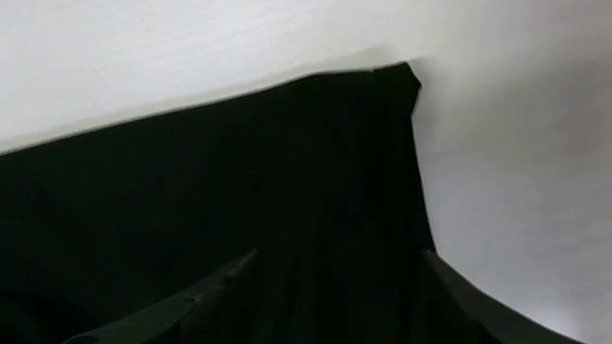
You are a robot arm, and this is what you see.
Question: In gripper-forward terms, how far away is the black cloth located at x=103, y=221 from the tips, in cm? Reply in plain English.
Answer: The forward offset of the black cloth located at x=103, y=221 from the gripper's fingertips along the approach axis is 5 centimeters.

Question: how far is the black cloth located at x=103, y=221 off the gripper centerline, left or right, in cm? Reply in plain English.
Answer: The arm's lateral step to align the jaws with the black cloth located at x=103, y=221 is 12 centimeters to the left.

